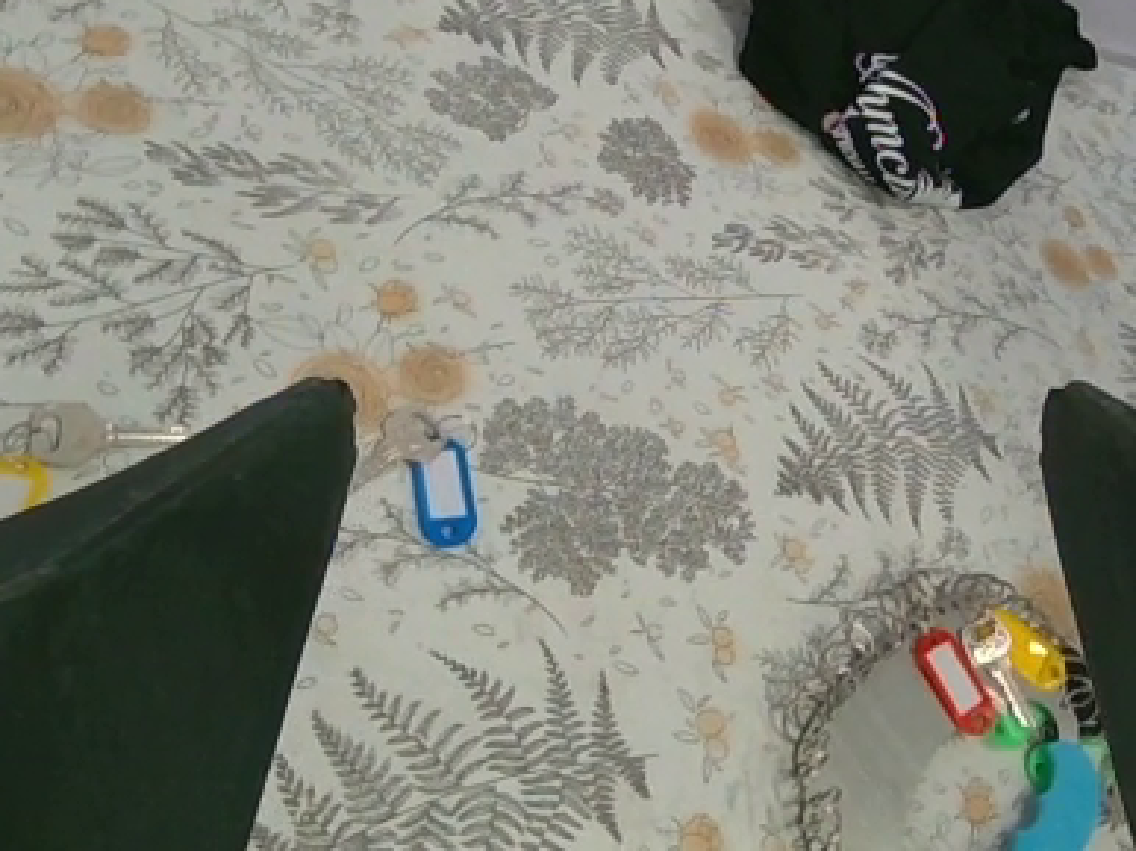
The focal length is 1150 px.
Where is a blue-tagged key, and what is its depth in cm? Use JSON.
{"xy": [439, 481], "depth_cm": 45.2}
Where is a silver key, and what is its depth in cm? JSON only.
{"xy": [75, 434], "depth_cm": 39.9}
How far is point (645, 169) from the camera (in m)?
0.620
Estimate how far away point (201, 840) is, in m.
0.108
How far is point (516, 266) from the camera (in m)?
0.538
